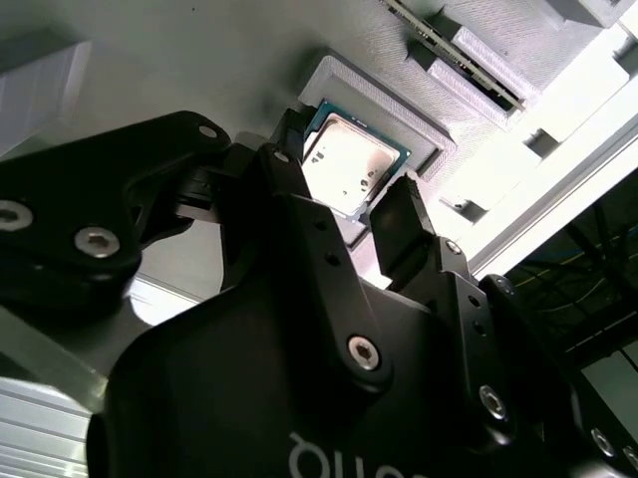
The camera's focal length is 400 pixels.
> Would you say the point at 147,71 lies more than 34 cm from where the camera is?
no
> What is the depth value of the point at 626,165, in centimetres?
around 16.6 cm
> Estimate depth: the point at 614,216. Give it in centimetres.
around 117.1 cm
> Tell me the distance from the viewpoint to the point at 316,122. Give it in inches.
around 5.4 in
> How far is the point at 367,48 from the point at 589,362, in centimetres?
around 122.6 cm
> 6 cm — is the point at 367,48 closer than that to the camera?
no
